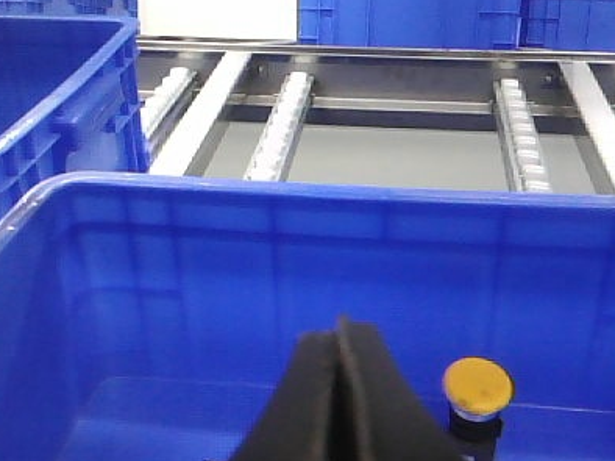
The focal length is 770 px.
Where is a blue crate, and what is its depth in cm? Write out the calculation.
Position in the image: (406, 7)
Opposite edges: (298, 6), (518, 8)
Size in the image = √((518 - 298)² + (8 - 6)²) = 220 px
True size ≈ 41.4 cm
Distance from the camera = focal length × true size / size in the image = 770 × 41.4 / 220 = 144.9 cm
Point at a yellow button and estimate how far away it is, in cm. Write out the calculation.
Position in the image: (478, 388)
Opposite edges: (444, 385), (512, 385)
Size in the image = 512 - 444 = 68 px
True size ≈ 3.8 cm
Distance from the camera = focal length × true size / size in the image = 770 × 3.8 / 68 = 43.0 cm
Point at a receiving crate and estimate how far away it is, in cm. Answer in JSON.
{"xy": [21, 127], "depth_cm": 54.8}
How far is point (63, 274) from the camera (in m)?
0.48
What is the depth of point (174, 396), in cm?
53.3
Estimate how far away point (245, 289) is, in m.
0.50
